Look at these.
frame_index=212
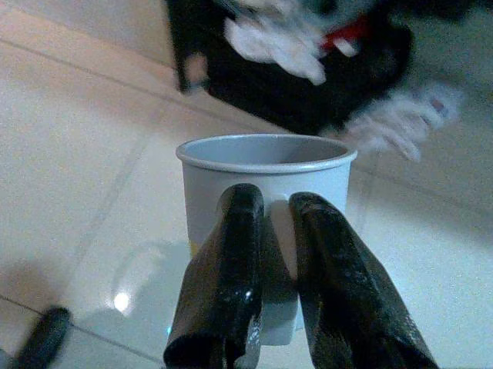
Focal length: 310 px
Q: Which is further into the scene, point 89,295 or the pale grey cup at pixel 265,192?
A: point 89,295
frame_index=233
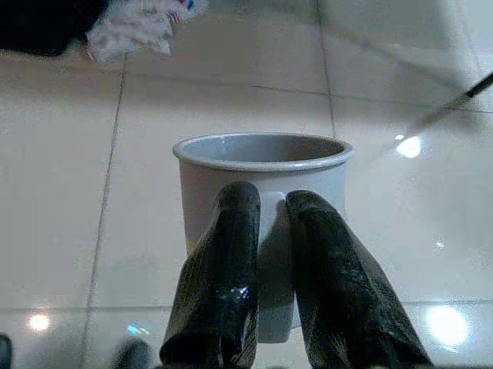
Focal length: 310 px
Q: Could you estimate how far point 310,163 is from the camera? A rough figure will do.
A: 4 inches
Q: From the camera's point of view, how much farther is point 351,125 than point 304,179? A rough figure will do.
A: 29 inches
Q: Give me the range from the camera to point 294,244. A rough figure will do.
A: 3 inches
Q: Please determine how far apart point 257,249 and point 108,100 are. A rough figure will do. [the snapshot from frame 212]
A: 34 inches
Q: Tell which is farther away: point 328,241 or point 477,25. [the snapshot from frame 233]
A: point 477,25
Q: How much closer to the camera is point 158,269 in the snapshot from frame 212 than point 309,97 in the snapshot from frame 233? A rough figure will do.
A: 8 inches
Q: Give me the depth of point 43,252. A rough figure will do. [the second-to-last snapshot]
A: 25 inches
